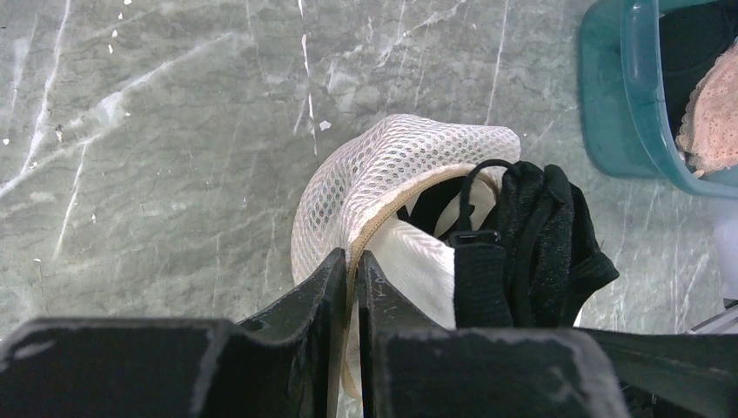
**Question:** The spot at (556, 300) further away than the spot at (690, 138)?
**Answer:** no

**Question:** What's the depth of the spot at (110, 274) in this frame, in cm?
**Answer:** 19.3

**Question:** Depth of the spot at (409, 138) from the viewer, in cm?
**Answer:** 17.5

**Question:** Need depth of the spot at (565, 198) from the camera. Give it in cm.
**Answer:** 14.2

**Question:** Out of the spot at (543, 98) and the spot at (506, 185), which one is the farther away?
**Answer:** spot at (543, 98)

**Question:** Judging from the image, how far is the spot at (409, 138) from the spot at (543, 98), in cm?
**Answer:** 25.9

